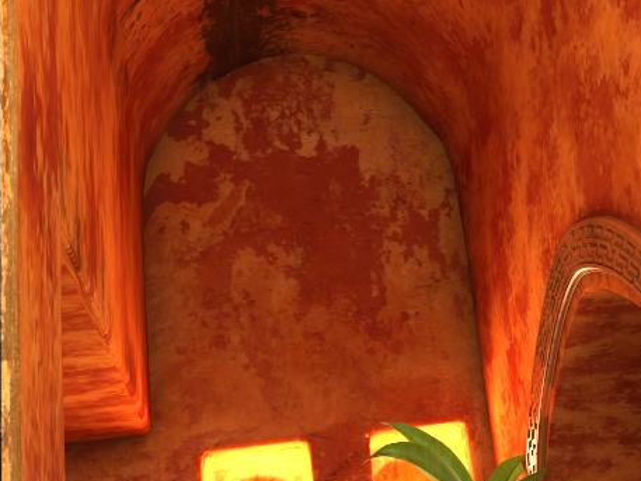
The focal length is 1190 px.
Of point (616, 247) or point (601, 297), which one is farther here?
point (601, 297)

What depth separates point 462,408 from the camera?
7606mm

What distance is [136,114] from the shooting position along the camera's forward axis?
7380mm

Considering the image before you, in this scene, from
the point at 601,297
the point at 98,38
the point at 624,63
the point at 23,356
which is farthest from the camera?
the point at 98,38

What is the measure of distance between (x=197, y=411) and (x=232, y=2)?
250cm

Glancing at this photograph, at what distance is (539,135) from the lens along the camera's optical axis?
586cm

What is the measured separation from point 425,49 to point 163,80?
160 cm

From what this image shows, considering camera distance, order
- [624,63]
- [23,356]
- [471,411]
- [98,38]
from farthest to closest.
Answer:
1. [471,411]
2. [98,38]
3. [624,63]
4. [23,356]

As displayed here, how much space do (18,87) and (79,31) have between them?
65.3 inches

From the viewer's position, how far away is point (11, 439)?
309 cm

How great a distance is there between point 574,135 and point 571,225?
42cm

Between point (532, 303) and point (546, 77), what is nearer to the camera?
point (546, 77)

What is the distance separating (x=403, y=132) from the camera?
324 inches

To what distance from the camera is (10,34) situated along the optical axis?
3.46 metres

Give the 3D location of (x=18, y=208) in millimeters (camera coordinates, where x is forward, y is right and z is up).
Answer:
(3301, -761, 83)

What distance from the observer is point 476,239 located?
7594mm

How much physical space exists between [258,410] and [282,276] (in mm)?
872

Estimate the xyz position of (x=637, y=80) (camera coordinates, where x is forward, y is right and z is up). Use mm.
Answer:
(4370, 1179, 604)

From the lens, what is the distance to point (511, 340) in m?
6.78

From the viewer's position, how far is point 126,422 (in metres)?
7.08

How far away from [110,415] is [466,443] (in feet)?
7.30

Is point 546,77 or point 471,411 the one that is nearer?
point 546,77

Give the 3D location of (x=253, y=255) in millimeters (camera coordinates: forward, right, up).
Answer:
(7899, -402, -100)
